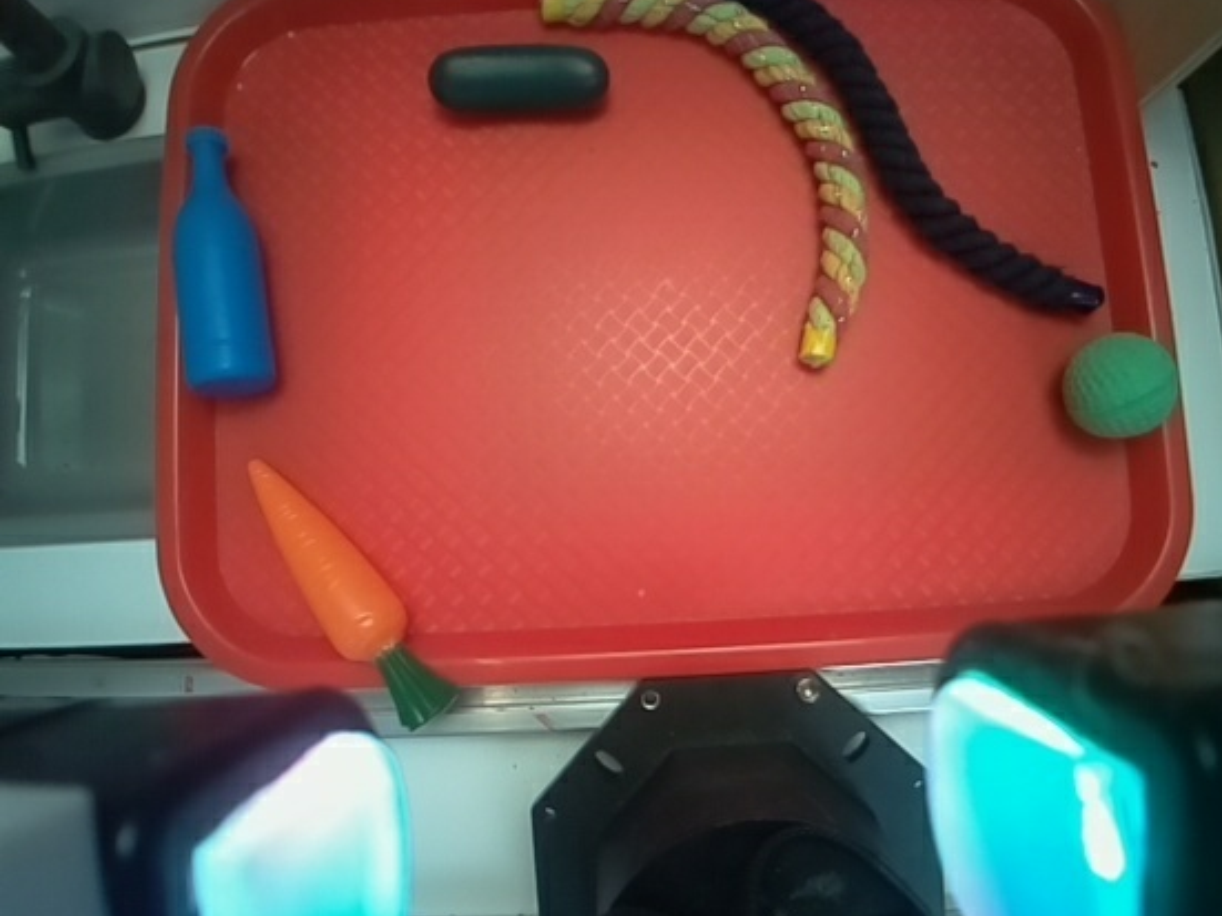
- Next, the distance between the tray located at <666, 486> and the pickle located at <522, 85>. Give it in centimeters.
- I get 17.3 cm.
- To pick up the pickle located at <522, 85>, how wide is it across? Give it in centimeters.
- About 2.7 cm.
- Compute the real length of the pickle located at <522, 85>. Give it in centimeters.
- Approximately 7.4 cm.
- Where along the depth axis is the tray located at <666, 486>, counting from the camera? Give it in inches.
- I'd estimate 11.6 in.
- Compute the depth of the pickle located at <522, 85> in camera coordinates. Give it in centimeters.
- 29.1 cm from the camera.
